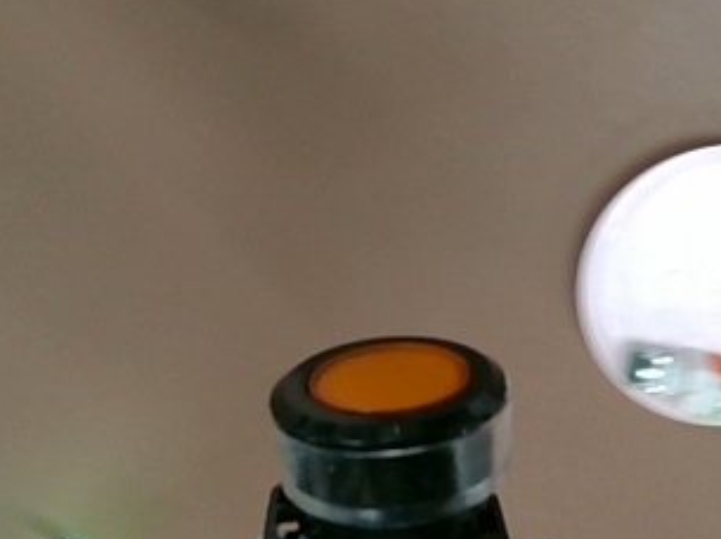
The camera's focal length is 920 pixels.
I'm wondering how far point (x=43, y=100) is from point (x=644, y=528). (Unit: millimetres) No need to be exact. Format: JSON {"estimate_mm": 500}
Please estimate how far point (x=660, y=317) lies from the switch near (x=388, y=499). (Unit: millimetres) No need to be exact. Format: JSON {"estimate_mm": 492}
Could you work out the distance between point (x=573, y=199) and point (x=417, y=206)? (Unit: millimetres) No need to be exact. Format: JSON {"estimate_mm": 100}
